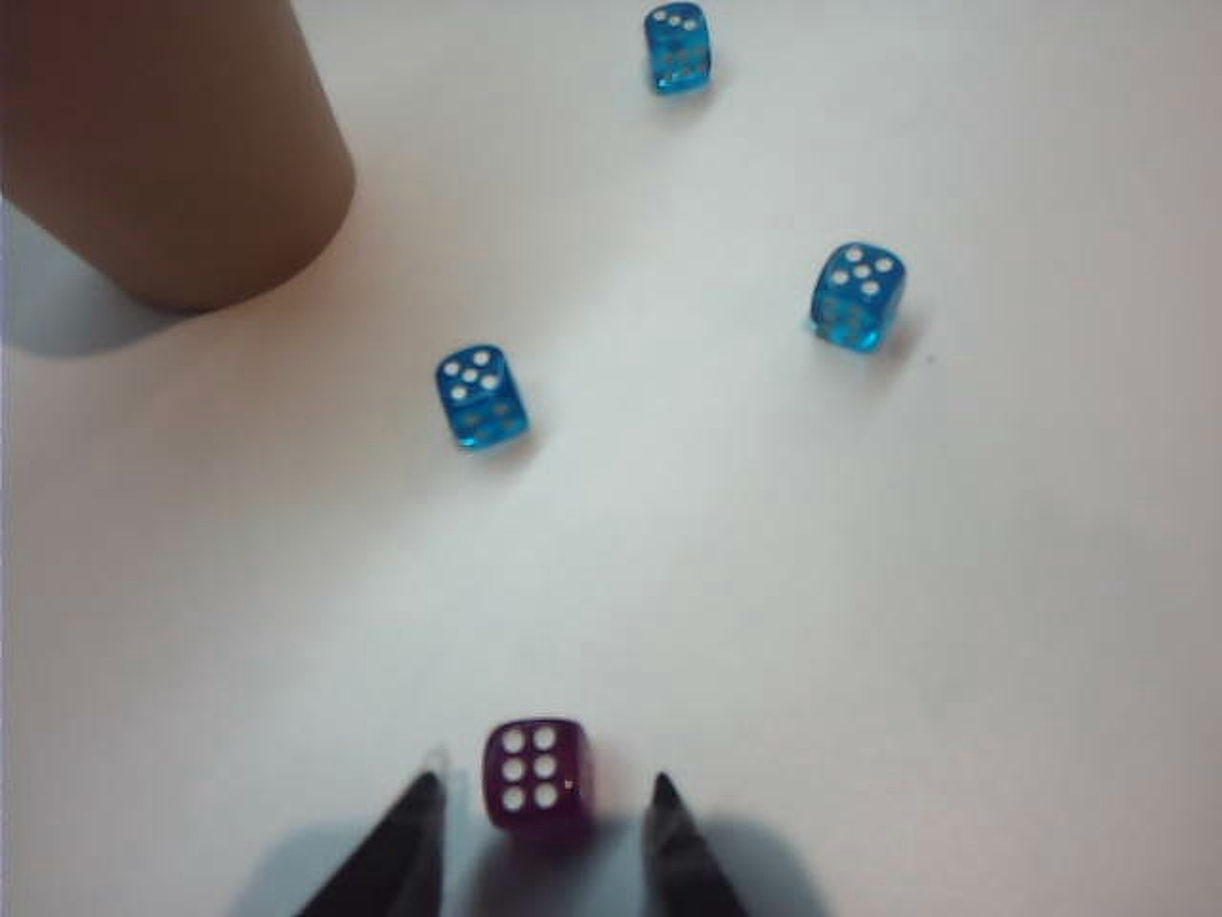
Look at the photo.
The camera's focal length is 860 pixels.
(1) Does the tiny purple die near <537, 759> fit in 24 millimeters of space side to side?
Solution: Yes.
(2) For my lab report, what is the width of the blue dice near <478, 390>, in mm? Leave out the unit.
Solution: 12
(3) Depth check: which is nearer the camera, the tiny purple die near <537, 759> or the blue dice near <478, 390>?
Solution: tiny purple die
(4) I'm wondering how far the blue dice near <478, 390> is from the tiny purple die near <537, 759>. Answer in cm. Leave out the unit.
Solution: 5.5
